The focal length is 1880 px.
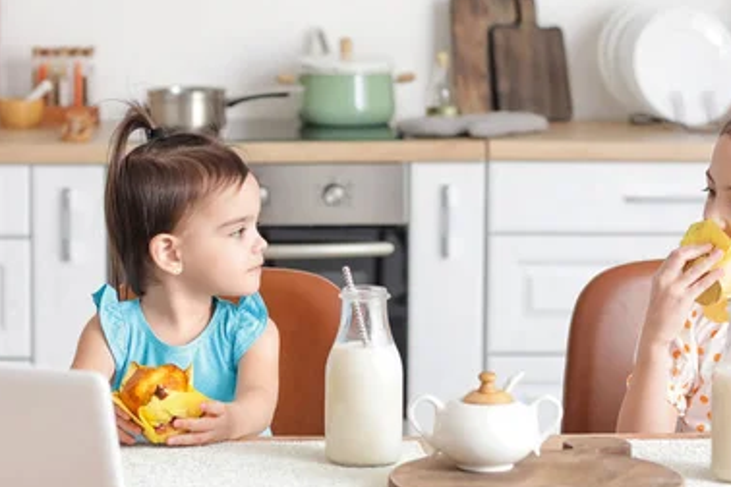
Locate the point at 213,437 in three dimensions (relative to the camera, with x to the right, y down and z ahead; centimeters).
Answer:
(-16, 20, 195)

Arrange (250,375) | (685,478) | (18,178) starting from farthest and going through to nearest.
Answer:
(18,178) > (250,375) > (685,478)

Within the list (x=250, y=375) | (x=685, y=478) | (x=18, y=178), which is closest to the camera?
(x=685, y=478)

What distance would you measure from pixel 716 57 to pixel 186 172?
7.14 ft

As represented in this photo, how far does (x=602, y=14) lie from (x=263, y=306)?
218cm

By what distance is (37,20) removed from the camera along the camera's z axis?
4228 millimetres

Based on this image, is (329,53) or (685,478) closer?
(685,478)

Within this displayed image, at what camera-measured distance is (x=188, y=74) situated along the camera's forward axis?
4.25 metres

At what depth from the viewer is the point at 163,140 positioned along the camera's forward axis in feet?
7.37

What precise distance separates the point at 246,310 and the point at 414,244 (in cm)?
148

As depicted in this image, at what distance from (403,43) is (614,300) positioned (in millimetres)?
1986

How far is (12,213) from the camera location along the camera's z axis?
12.0ft

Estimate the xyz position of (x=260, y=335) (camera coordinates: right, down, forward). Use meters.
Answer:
(-0.12, 0.11, 2.20)

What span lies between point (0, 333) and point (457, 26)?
124 cm

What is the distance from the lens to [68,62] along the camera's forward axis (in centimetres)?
418

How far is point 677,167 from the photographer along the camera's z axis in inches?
146

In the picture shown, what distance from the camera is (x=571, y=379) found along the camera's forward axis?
7.71ft

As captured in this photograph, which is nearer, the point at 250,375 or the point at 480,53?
the point at 250,375

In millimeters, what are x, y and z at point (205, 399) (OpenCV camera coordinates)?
(-165, 161, 1946)

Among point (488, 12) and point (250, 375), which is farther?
point (488, 12)

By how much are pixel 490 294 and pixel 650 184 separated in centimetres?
38

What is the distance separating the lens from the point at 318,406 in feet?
7.65

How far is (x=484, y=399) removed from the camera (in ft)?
5.57
